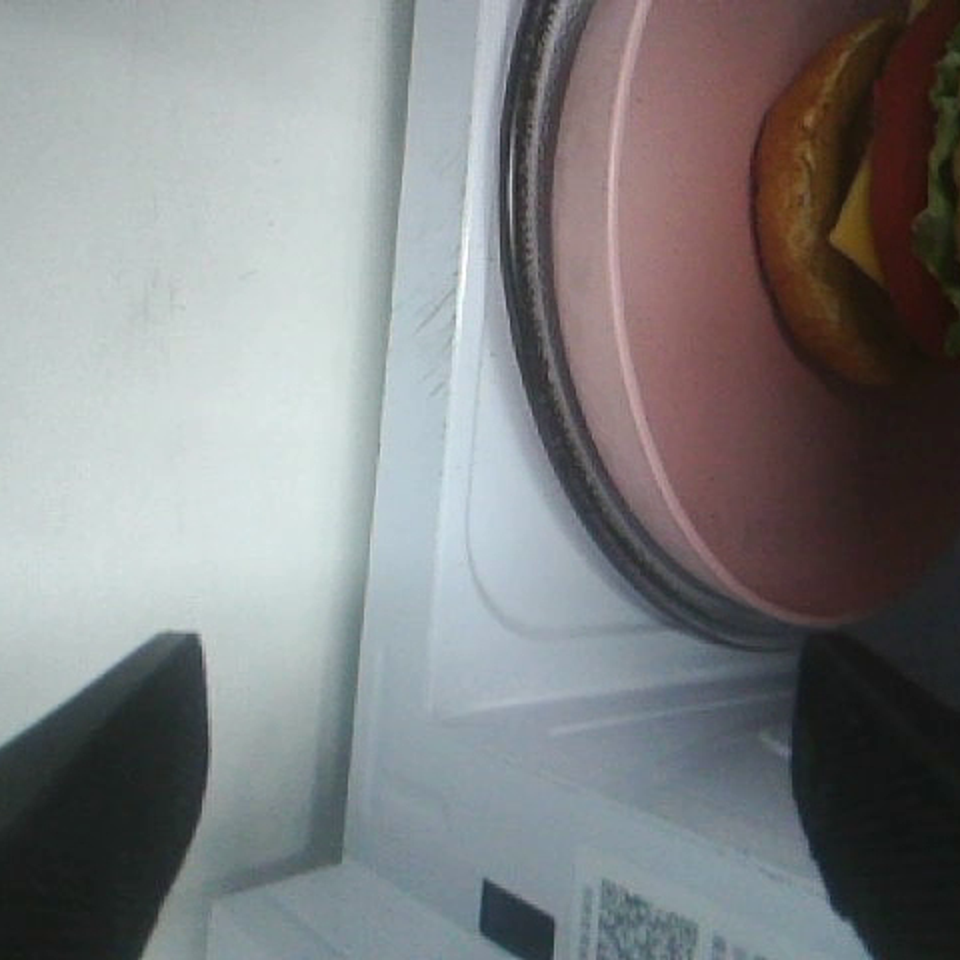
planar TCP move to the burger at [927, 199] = Right: 0.104 meters, up: 0.040 meters.
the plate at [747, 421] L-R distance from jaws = Right: 0.071 meters.
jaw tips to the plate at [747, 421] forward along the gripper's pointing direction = 0.160 meters.
